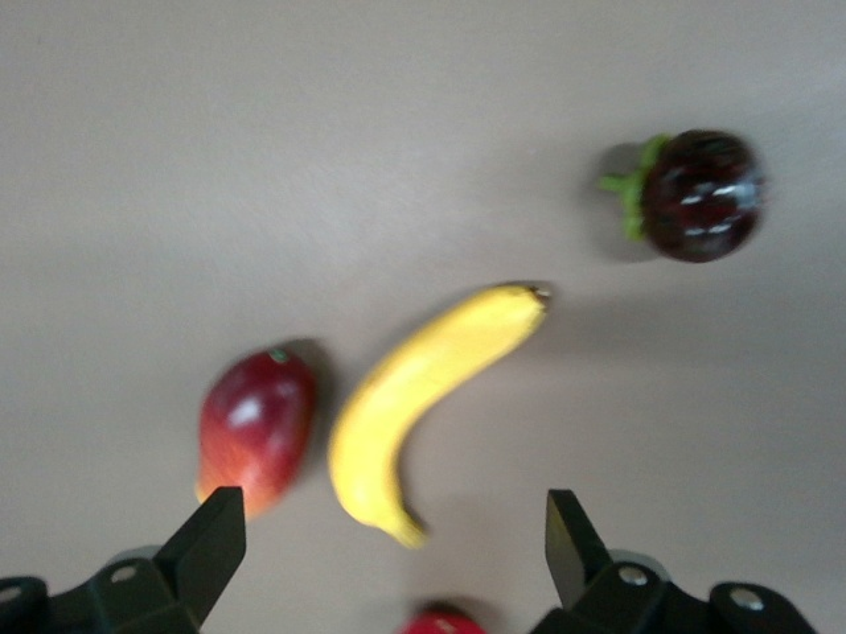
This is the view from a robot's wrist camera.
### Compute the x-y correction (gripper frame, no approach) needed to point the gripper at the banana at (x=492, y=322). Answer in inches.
You'd move 1.8 inches to the right and 2.1 inches up.

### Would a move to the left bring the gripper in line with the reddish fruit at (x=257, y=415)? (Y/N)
Y

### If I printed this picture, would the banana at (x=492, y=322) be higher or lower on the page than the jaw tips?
The banana at (x=492, y=322) is higher in the picture.

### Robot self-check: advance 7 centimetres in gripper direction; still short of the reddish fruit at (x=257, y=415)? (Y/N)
Y

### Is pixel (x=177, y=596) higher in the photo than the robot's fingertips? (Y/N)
N.

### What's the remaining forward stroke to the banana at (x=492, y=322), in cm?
About 11.4 centimetres along the axis.

